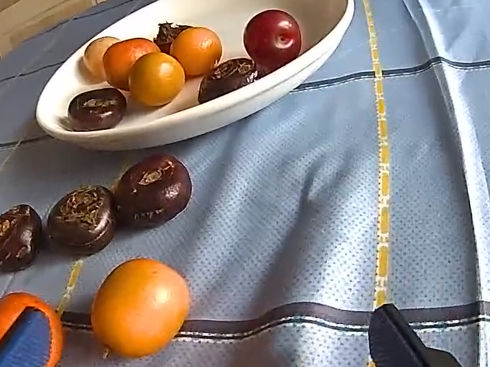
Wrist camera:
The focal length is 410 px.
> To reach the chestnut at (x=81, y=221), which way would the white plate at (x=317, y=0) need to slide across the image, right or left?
left
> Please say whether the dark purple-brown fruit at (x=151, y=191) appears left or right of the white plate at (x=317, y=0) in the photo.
left
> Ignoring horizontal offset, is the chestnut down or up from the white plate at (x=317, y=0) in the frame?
down
